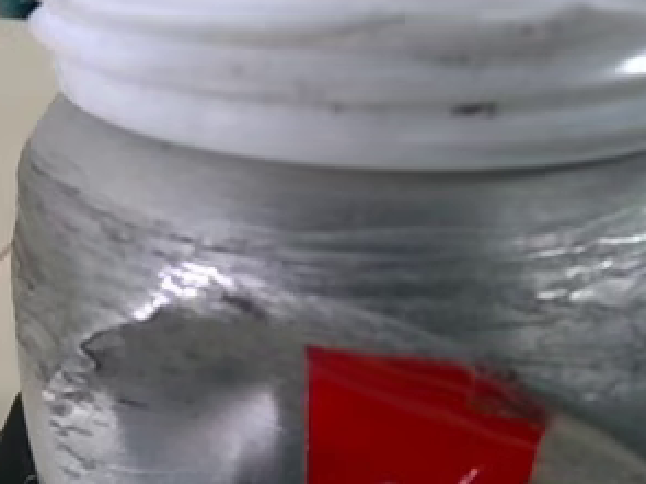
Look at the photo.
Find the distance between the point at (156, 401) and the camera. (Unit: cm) 5.4 cm
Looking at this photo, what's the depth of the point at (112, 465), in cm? 5.5 cm
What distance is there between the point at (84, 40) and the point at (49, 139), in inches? 0.3 in
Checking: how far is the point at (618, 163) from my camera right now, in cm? 5.7 cm
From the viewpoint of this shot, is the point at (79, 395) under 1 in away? no
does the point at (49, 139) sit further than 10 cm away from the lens no
